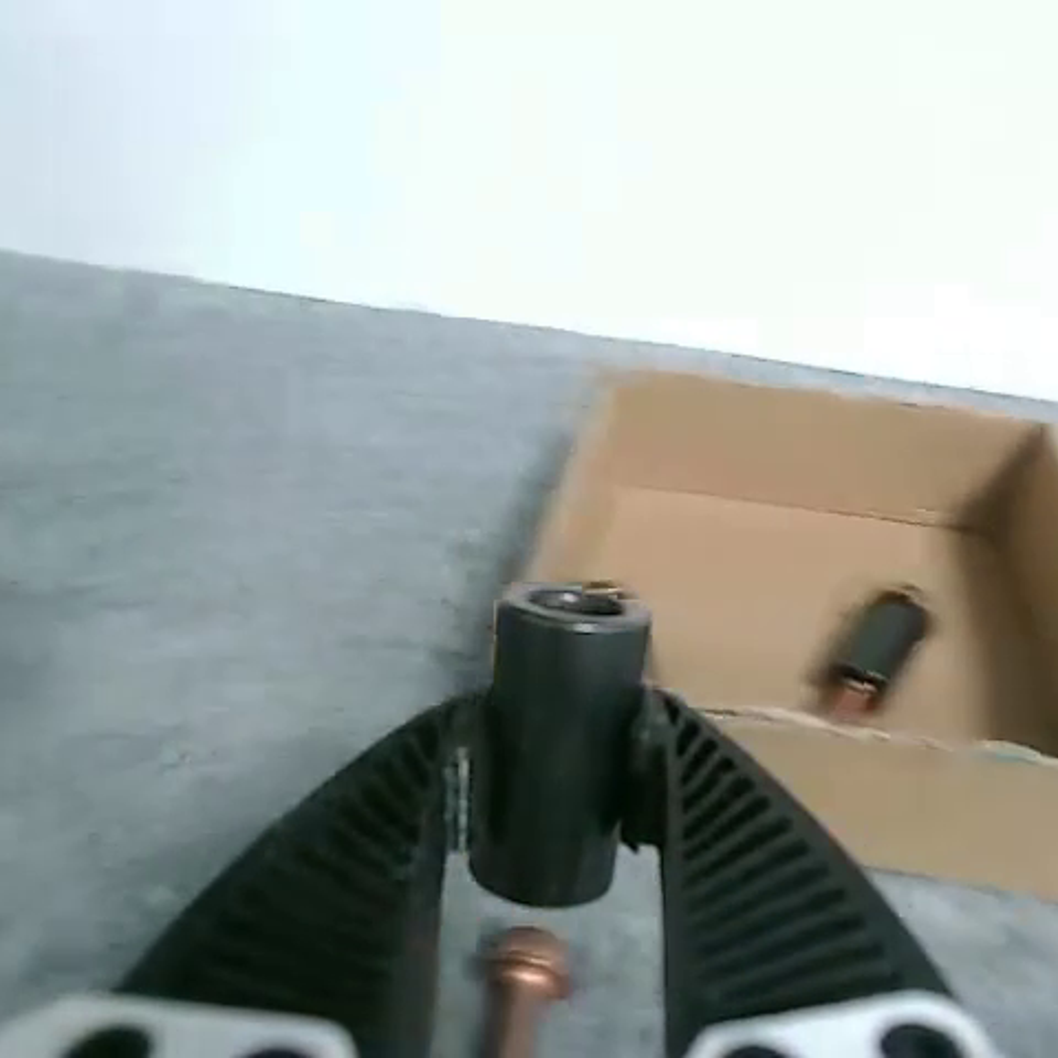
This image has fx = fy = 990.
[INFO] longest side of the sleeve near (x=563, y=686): 0.040 meters.
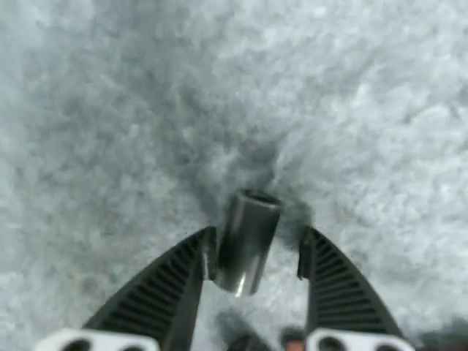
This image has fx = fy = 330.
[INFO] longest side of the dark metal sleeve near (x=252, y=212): 0.039 meters.
